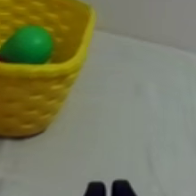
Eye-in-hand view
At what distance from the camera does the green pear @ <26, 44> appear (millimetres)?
438 mm.
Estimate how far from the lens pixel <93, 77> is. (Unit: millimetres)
540 mm.
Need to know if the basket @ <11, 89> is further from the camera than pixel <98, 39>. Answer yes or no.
No.
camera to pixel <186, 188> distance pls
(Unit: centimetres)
38 cm.
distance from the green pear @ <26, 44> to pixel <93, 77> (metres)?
0.14 m.
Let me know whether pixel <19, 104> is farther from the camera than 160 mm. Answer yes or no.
Yes.
